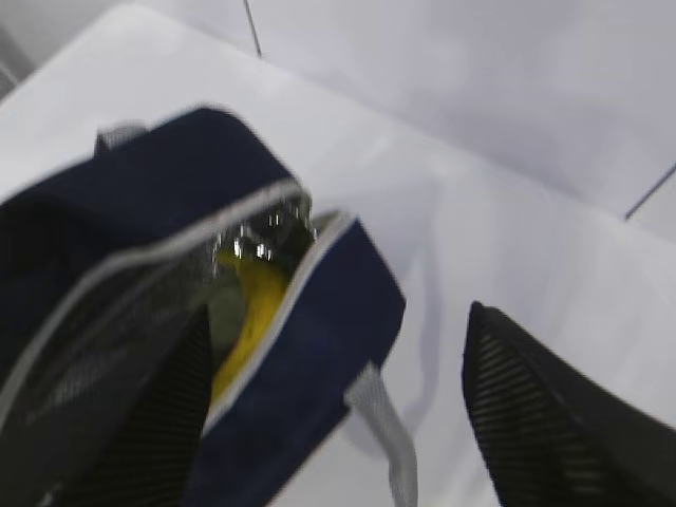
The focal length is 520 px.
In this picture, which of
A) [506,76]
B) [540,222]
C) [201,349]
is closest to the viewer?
[201,349]

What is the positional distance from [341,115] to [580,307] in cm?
30.1

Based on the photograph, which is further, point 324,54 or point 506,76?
point 324,54

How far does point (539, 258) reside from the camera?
0.468 meters

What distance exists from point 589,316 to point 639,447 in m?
0.411

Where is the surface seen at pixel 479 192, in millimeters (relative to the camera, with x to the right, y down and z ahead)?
(134, -40, 504)

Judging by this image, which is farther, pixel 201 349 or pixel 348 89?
pixel 348 89

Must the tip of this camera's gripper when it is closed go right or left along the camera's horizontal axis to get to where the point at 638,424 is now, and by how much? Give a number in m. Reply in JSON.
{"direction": "right", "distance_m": 0.043}

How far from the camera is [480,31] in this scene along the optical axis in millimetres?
369

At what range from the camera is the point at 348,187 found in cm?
51.7

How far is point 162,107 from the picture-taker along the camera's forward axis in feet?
1.921

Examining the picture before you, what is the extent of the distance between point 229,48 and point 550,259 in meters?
0.430

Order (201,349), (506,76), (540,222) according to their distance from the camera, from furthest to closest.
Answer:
(540,222), (506,76), (201,349)

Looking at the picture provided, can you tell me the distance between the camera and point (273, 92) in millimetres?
585

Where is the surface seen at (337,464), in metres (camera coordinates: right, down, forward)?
(-0.002, 0.173, 0.392)

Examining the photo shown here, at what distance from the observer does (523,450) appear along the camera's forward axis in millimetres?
90

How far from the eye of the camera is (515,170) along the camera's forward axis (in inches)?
18.97

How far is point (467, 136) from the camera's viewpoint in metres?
0.475

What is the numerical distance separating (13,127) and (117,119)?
11.9cm

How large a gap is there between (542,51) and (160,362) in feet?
1.139

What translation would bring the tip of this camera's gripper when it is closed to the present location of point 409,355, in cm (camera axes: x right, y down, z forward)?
(5.8, 7.5, 30.8)

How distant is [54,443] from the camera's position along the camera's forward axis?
0.228 feet

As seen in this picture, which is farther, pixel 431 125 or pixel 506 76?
pixel 431 125

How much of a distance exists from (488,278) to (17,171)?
493mm

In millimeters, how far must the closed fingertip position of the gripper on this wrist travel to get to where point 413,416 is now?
313

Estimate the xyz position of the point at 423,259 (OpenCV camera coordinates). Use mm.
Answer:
(75, 23, 473)

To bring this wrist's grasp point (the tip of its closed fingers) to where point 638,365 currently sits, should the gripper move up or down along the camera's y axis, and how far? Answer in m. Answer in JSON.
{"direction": "down", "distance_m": 0.080}
